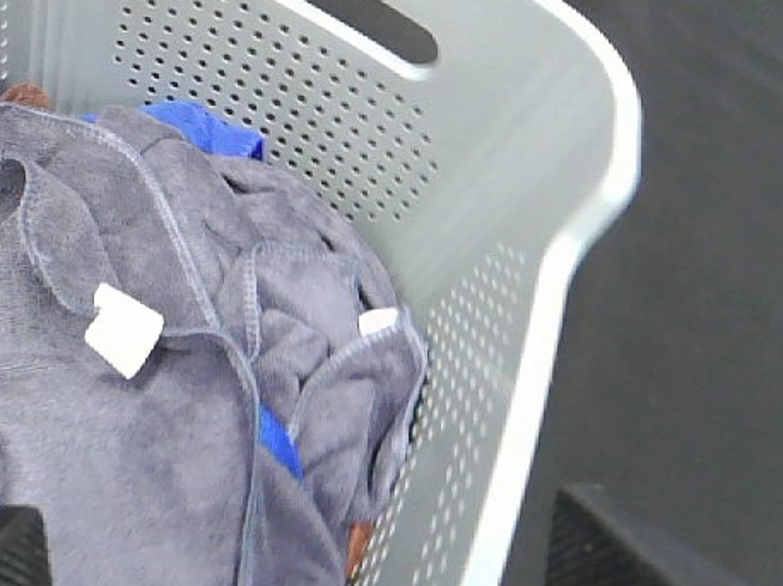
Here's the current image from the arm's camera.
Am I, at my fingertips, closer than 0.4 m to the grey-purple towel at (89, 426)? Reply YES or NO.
YES
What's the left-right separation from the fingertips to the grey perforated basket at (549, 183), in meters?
Right by 0.109 m
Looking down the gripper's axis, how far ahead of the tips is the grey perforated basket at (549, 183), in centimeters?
24.2 cm
